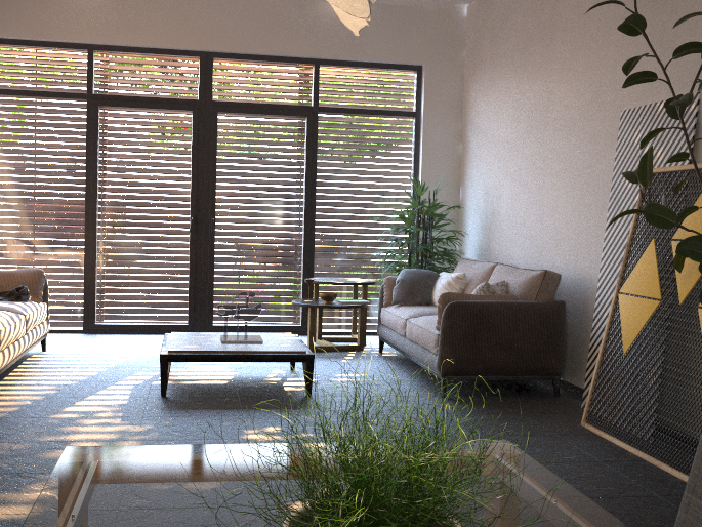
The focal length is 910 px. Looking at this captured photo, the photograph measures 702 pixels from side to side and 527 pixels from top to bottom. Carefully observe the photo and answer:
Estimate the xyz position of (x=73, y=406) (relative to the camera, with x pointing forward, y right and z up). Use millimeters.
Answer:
(5750, -1751, -902)

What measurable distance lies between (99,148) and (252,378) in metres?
3.60

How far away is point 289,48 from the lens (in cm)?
936

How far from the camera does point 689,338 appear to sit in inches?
185

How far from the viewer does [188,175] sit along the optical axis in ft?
30.9

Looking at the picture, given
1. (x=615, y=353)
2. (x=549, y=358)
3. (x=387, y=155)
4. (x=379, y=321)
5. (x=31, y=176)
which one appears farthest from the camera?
(x=387, y=155)

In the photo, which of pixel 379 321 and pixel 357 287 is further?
pixel 357 287

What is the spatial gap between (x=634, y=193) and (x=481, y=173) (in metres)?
3.38

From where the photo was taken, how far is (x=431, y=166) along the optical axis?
9679 mm

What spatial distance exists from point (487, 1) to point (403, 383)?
4197 mm

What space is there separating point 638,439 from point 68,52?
6839 millimetres

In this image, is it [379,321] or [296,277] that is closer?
[379,321]

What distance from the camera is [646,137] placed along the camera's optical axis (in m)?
4.19

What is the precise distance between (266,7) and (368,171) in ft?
6.52

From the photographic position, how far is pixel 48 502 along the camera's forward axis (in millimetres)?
1578

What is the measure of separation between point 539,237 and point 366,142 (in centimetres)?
285

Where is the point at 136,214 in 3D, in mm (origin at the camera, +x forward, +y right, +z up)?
(9357, -2198, 500)

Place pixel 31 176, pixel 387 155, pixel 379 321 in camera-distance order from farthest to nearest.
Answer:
pixel 387 155, pixel 31 176, pixel 379 321

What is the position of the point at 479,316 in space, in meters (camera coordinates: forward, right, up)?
(6.33, 0.90, -0.37)

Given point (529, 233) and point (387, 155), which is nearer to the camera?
point (529, 233)

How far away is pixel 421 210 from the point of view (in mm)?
8966

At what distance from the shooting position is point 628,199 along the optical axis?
5.81 meters

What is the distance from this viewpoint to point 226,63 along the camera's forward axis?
943cm
